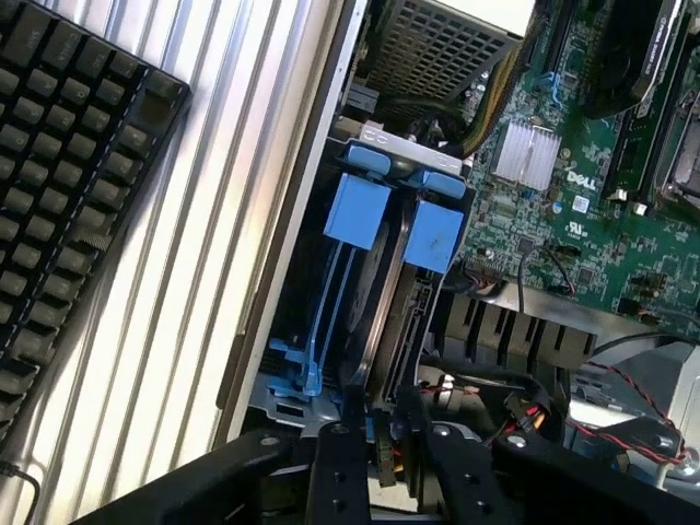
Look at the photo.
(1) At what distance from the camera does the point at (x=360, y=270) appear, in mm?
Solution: 208 millimetres
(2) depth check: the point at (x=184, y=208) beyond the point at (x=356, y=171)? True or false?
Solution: true
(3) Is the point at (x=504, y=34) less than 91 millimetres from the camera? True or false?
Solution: false
